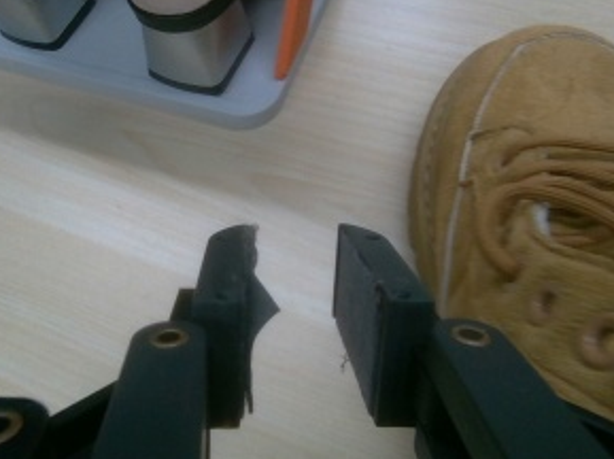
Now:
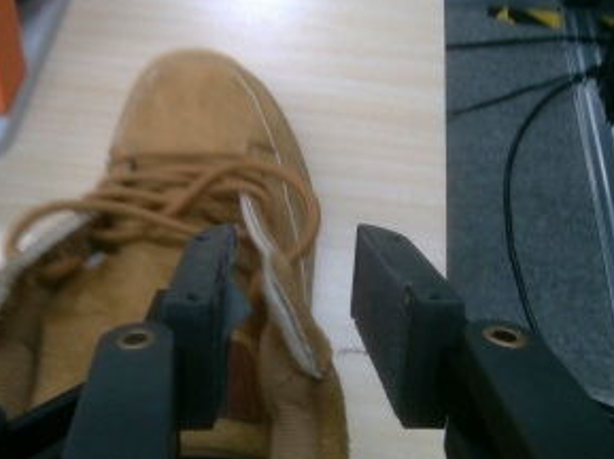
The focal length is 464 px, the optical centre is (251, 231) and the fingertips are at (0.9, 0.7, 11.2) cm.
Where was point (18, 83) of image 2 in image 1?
[298, 47]
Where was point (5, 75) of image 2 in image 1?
[296, 35]
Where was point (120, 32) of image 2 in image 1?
[402, 6]
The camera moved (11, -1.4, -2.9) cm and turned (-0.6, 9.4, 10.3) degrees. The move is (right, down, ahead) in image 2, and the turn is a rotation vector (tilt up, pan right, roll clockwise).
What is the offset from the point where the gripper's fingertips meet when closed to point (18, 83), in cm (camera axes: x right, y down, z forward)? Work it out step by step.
Match in image 1: (298, 47)
Lens distortion: small
With the camera's turn undone = (298, 47) rotated by (0.6, -9.4, -10.3) degrees = (188, 42)
Shift in x = 188 − 18 = 170 px
Pixels from centre = 188 − 251 = -63 px
Depth = (focal length × move right − pixels from centre × move ahead) ÷ shift = (464 × 11 − (-63) × (-2.9)) ÷ 170 = (5104 − 182.7) ÷ 170 = 4921.3 ÷ 170 = 28.9 cm
Right of the camera ≈ -14.7 cm
Down from the camera ≈ -9.3 cm
From the fingertips = (right, down, depth) − fingertips = (-14.7, -9.3, 28.9) − (0.9, 0.7, 11.2) = (-15.6, -10.0, 17.7) cm
Between the fingers? no
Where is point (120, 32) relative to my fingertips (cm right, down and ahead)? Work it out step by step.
Match in image 1: (402, 6)
Lens distortion: small
With the camera's turn undone = (402, 6) rotated by (0.6, -9.4, -10.3) degrees = (281, -9)
Shift in x = 281 − 120 = 161 px
Pixels from centre = 281 − 251 = 30 px
Depth = (focal length × move right − pixels from centre × move ahead) ÷ shift = (464 × 11 − 30 × (-2.9)) ÷ 161 = (5104 − (-87)) ÷ 161 = 5191 ÷ 161 = 32.2 cm
Right of the camera = (x − centre x) × depth ÷ focal length = (120 − 251) × 32.2 ÷ 464 = -9.1 cm
Down from the camera = (y − centre y) × depth ÷ focal length = (32 − 231) × 32.2 ÷ 464 = -13.8 cm
From the fingertips = (right, down, depth) − fingertips = (-9.1, -13.8, 32.2) − (0.9, 0.7, 11.2) = (-10.0, -14.5, 21.0) cm
Between the fingers? no
